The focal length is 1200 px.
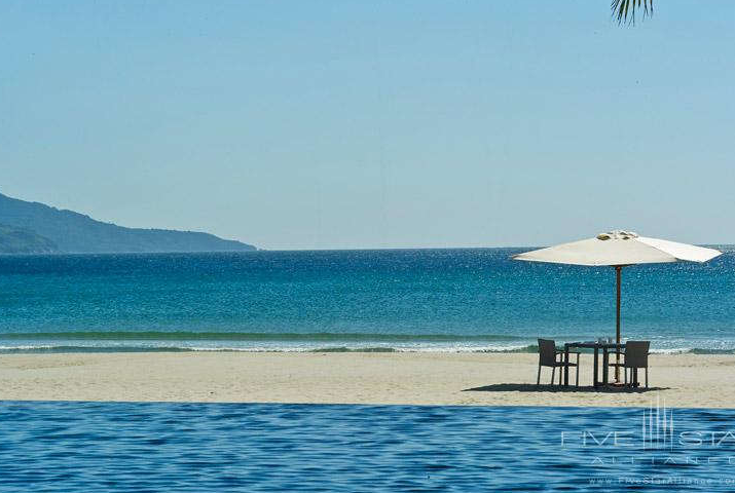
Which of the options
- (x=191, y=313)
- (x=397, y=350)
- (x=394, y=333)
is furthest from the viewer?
(x=191, y=313)

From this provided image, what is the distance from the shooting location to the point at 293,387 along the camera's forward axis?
2076cm

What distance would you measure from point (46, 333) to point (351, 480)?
127 feet

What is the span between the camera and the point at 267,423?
51.1 ft

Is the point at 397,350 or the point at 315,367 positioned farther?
the point at 397,350

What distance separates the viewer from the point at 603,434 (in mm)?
14245

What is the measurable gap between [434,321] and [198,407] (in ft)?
139

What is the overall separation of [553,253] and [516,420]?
3853mm

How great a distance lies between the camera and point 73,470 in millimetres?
11960

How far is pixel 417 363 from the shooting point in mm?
27545

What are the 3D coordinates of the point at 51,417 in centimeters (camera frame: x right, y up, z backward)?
(-426, -231, -1627)

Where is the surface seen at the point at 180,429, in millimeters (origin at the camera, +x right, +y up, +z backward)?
(-2327, -2282, -14965)

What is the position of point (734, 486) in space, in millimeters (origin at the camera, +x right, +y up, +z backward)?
(3358, -2197, -10993)

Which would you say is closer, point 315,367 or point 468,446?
point 468,446

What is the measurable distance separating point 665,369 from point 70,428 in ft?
46.2

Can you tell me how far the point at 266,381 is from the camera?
2223 cm

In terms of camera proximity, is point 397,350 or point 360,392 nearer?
point 360,392

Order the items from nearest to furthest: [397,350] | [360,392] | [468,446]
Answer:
[468,446], [360,392], [397,350]

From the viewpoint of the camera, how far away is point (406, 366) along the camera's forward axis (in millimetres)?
26515

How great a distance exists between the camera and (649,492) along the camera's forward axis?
1082cm

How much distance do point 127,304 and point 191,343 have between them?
34976mm

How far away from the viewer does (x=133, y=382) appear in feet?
72.4

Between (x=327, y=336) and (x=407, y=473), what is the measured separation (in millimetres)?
34475
